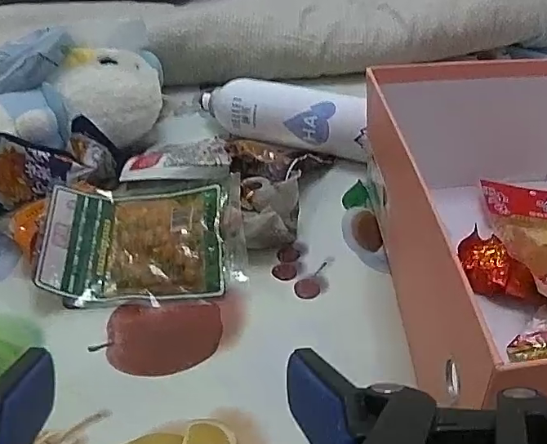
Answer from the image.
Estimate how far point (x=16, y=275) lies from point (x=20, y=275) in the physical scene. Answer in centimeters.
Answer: 0.3 cm
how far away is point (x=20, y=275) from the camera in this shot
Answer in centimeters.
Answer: 46.2 cm
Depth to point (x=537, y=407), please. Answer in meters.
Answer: 0.086 m
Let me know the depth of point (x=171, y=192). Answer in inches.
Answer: 19.1 in
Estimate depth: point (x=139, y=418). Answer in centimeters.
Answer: 34.4 cm
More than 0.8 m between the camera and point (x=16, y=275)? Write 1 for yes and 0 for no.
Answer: 0
